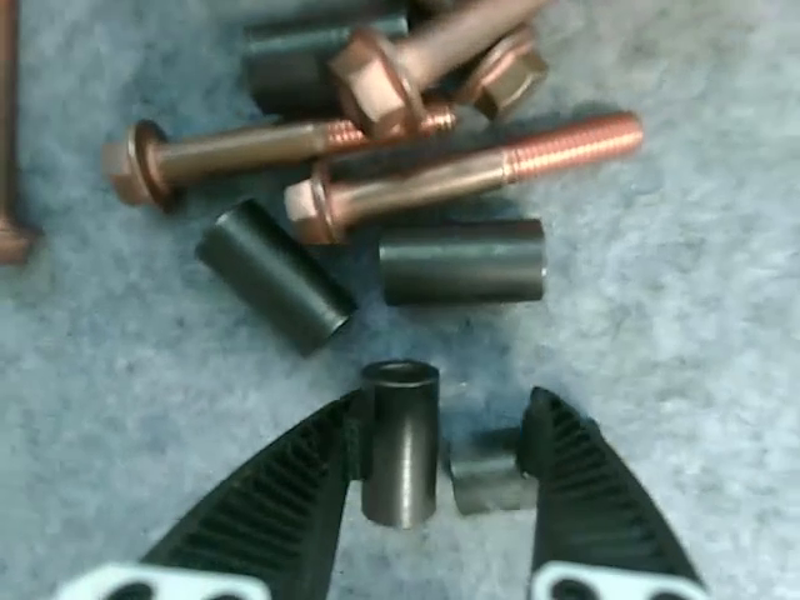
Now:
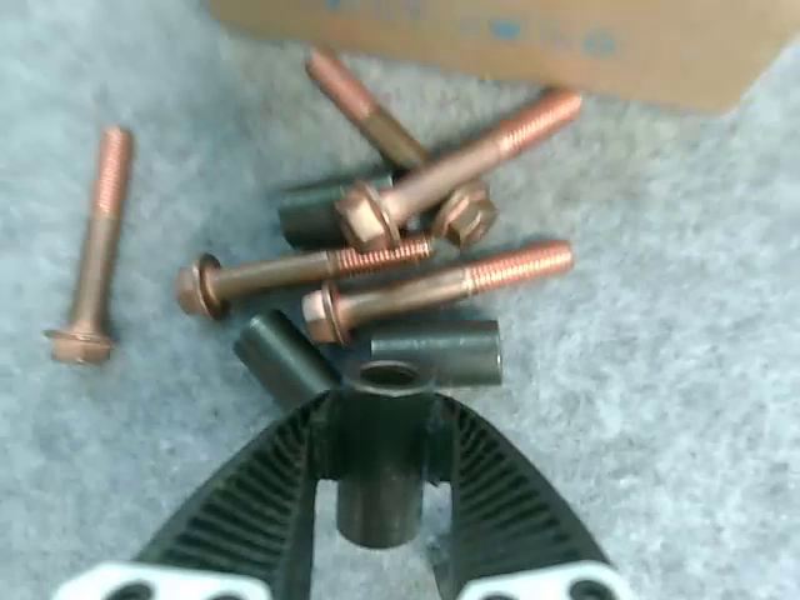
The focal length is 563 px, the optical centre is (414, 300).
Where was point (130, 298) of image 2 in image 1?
[45, 173]
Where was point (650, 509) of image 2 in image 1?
[696, 432]
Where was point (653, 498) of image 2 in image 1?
[701, 420]
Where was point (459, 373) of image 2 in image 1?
[491, 287]
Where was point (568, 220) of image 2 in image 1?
[636, 83]
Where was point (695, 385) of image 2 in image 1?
[769, 299]
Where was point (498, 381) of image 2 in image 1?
[538, 297]
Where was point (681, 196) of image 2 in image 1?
[788, 54]
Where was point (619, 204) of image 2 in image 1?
[705, 62]
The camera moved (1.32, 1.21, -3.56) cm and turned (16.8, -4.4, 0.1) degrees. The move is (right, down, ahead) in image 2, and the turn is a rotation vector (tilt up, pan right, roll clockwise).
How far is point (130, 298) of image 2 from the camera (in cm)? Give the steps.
Same point in image 1: (45, 173)
Lens distortion: small
With the camera's turn undone = (45, 173) rotated by (-16.8, 4.4, -0.1) degrees = (111, 343)
Disparity in y = 343 - 298 = 45 px
Pixels from centre = 343 - 300 = 43 px
Depth = (focal length * move down - pixels from centre * move ahead) / disparity = (563 * 1.21 - 43 * (-3.56)) / 45 = (681.23 - (-153.08)) / 45 = 834.31 / 45 = 18.5 cm
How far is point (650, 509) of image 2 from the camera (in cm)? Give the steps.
Same point in image 1: (696, 432)
Lens distortion: small
With the camera's turn undone = (696, 432) rotated by (-16.8, 4.4, -0.1) degrees = (794, 636)
Disparity in x = 794 - 650 = 144 px
Pixels from centre = 794 - 414 = 380 px
Depth = (focal length * move right - pixels from centre * move ahead) / disparity = (563 * 1.32 - 380 * (-3.56)) / 144 = (743.16 - (-1352.8)) / 144 = 2095.96 / 144 = 14.6 cm
